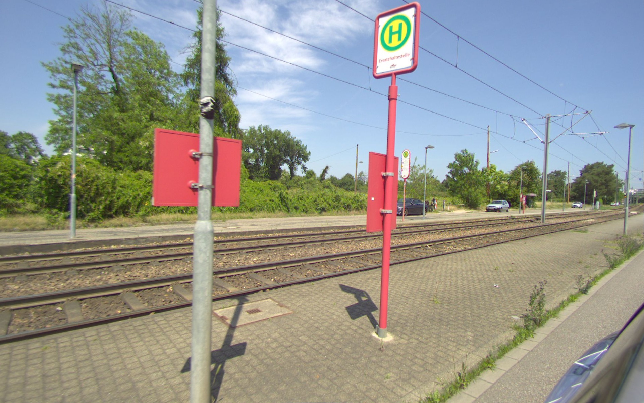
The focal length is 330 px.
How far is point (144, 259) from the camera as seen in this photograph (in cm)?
728

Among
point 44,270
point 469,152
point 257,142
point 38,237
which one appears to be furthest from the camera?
point 257,142

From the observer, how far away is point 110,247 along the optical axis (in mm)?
8540

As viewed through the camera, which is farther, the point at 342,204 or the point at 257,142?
the point at 257,142

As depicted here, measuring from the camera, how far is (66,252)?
7.57 m

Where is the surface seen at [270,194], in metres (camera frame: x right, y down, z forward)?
(-3.49, -0.19, 24.71)

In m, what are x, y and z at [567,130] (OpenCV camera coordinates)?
(16.91, -4.39, 22.55)

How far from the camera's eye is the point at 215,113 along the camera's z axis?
6.44 ft

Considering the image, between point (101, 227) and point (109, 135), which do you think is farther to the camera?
point (109, 135)

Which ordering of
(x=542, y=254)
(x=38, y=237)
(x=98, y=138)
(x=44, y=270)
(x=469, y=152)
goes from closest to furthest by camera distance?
(x=44, y=270) < (x=542, y=254) < (x=38, y=237) < (x=98, y=138) < (x=469, y=152)

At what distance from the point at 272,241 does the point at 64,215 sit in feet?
31.8

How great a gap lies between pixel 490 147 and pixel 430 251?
4371 centimetres

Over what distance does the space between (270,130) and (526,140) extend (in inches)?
2157

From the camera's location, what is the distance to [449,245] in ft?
36.0

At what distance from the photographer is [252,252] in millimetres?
8858

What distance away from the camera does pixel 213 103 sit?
6.59 ft

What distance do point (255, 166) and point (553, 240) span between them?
66.5 m

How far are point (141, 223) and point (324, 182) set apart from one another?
55.9 metres

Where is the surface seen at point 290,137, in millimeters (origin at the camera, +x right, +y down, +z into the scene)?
(-6146, -13053, 75649)

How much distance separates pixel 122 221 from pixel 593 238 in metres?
18.9

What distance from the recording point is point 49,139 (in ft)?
73.5

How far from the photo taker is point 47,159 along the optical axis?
13.7 metres

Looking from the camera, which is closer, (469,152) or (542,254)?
(542,254)
